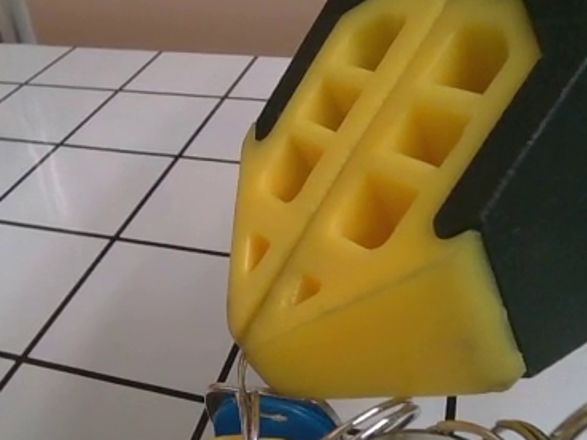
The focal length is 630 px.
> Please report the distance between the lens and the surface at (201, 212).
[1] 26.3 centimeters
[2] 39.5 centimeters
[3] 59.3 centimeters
[2]
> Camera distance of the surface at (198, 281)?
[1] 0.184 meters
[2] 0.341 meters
[2]
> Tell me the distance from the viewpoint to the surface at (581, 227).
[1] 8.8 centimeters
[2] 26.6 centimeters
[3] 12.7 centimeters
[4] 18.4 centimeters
[1]
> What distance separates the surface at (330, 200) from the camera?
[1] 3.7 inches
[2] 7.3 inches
[1]
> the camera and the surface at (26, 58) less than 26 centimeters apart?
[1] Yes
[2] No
[2]
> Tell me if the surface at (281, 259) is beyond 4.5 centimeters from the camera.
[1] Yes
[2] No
[1]
